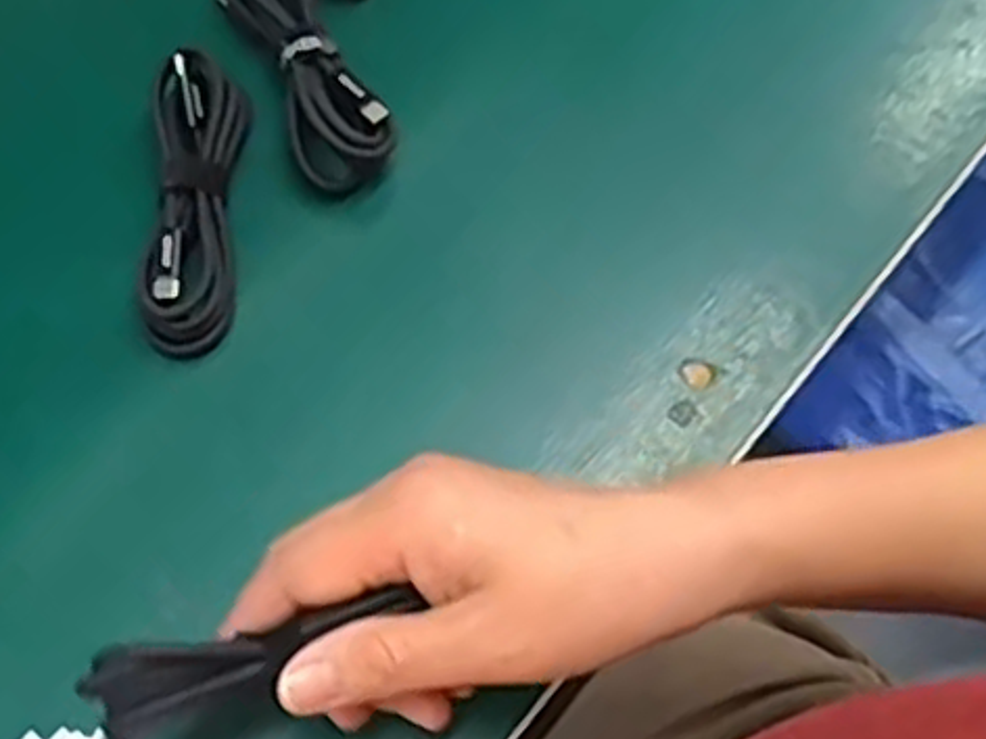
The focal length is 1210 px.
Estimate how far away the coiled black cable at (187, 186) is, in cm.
43.2
